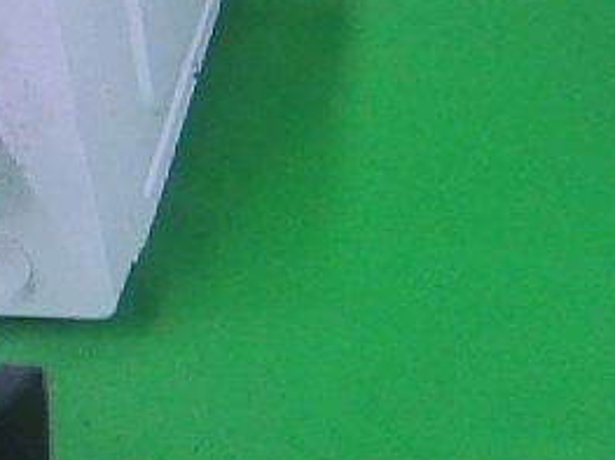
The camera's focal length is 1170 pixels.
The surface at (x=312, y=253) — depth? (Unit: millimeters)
507 mm from the camera.
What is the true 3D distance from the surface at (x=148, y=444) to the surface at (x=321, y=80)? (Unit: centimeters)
I'd say 23.1 cm.
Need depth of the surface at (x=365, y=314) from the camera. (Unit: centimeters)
Looks like 48.1 cm.
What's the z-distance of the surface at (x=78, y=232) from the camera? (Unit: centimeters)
Roughly 43.2 cm.
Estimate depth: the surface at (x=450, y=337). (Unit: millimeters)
It's roughly 469 mm from the lens.
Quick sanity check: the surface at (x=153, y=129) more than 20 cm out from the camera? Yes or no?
yes
